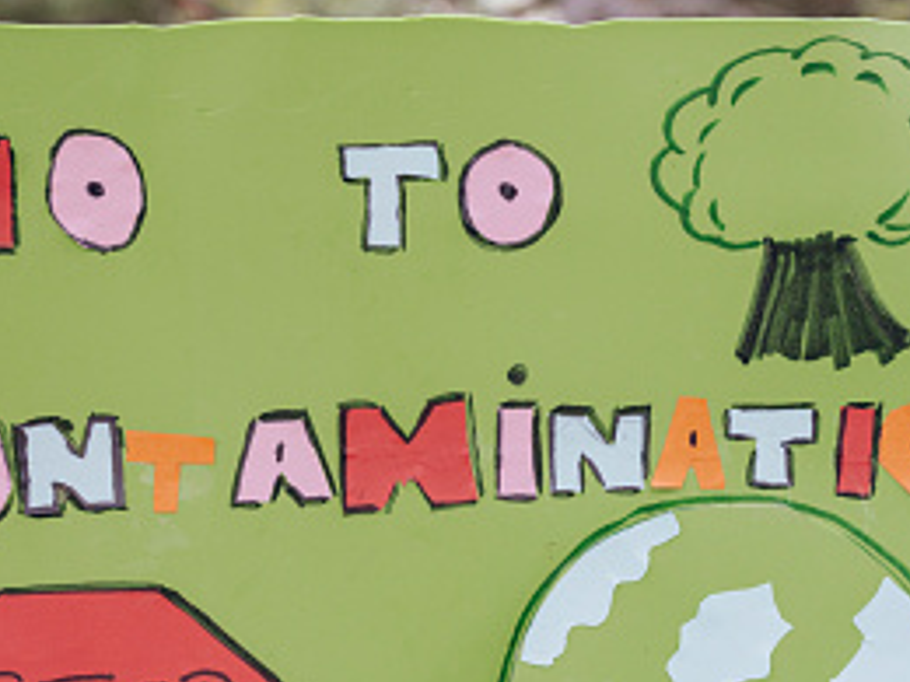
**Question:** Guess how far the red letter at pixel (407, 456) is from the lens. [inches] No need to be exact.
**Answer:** 22

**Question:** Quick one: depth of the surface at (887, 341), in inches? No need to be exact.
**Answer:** 22

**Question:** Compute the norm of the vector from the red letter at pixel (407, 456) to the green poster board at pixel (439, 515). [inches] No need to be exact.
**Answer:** 1

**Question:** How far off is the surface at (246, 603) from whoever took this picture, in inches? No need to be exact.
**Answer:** 21

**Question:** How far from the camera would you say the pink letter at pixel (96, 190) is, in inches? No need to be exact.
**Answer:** 21

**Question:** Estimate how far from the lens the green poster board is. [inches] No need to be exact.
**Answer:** 22

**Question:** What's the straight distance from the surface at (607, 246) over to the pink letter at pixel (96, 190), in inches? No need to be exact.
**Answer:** 7

